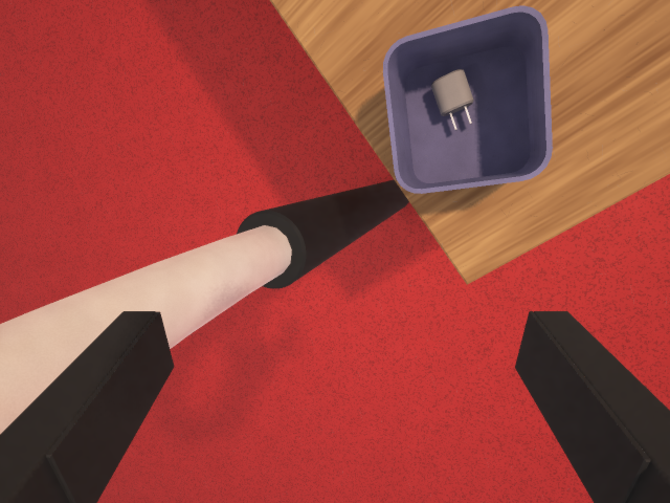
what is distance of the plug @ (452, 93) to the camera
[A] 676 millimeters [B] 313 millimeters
[B]

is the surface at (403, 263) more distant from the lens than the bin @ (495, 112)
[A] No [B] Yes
[B]

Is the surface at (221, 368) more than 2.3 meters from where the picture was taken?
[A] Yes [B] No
[B]

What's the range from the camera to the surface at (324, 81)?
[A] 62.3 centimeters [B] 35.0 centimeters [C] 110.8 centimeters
[C]

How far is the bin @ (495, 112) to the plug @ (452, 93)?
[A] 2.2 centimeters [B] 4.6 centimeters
[B]

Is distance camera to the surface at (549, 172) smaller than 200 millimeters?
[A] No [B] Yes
[A]

